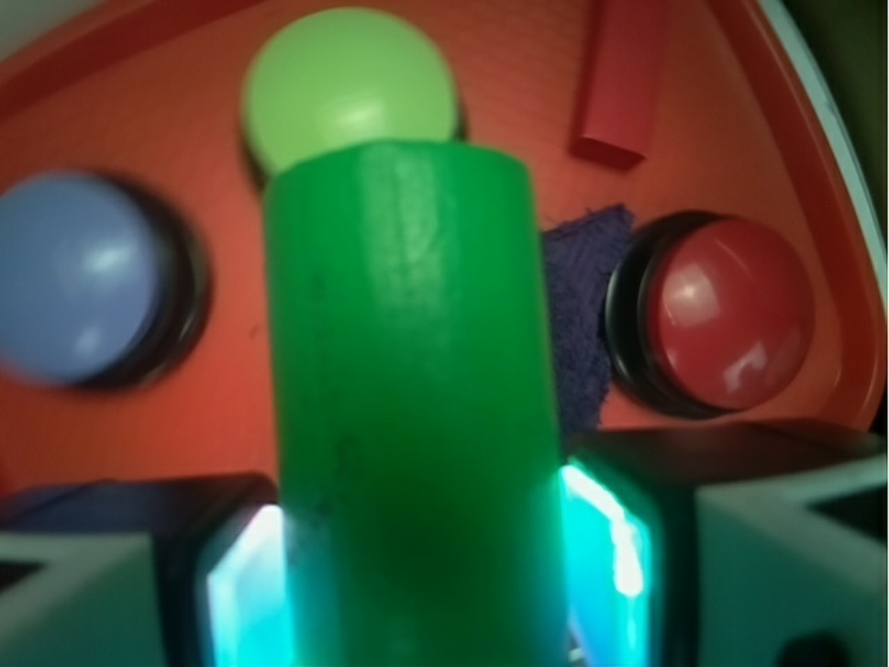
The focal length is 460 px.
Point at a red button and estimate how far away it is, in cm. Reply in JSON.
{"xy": [729, 298], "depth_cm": 16.2}
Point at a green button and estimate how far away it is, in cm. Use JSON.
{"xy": [347, 77], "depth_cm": 14.7}
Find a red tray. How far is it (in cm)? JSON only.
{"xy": [131, 91], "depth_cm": 17.5}
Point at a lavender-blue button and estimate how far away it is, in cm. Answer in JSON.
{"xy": [81, 270], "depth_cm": 14.3}
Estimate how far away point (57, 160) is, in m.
0.173
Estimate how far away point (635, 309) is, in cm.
17.0
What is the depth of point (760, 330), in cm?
16.4
